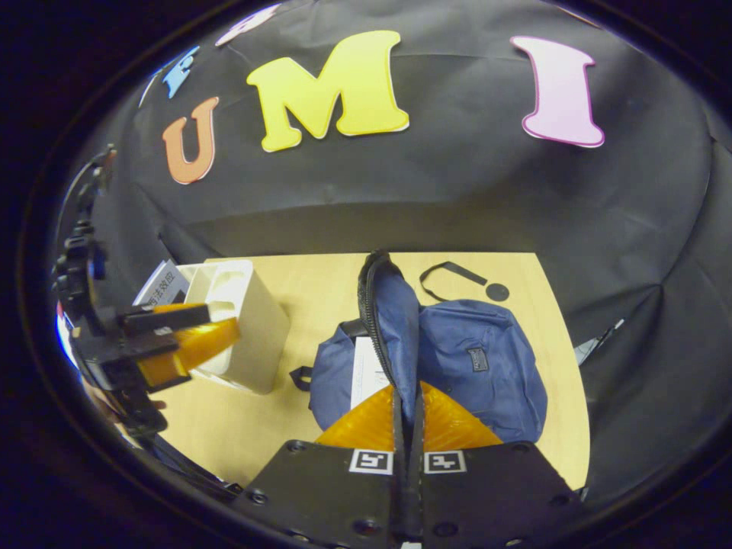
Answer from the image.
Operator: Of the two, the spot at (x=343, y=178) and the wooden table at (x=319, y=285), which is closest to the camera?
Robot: The spot at (x=343, y=178) is closest.
